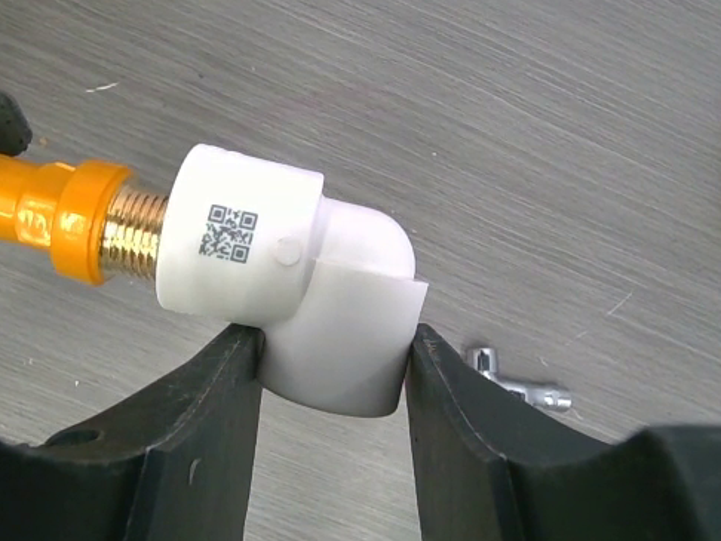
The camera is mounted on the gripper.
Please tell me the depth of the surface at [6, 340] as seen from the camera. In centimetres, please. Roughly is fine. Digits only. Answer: 39
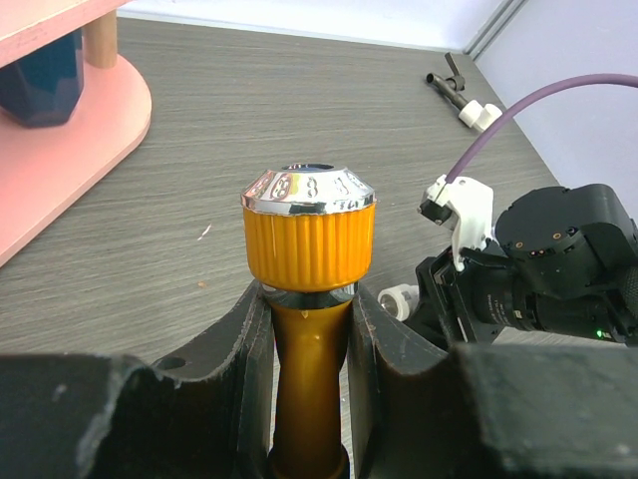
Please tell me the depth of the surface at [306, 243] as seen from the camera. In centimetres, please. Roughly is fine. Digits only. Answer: 10
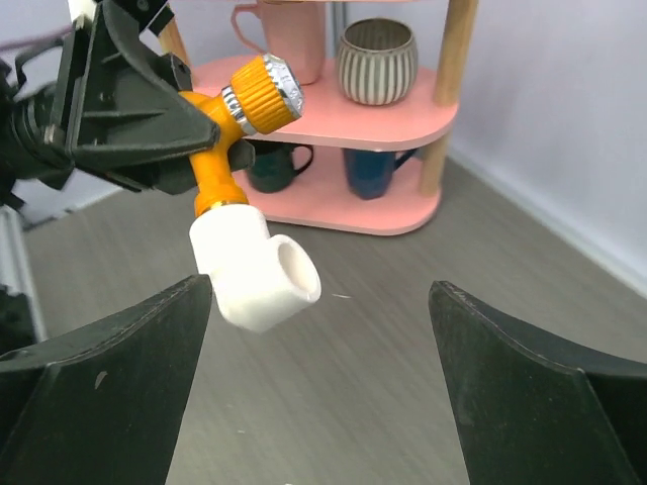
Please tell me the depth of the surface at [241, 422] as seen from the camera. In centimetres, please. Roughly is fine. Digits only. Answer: 46
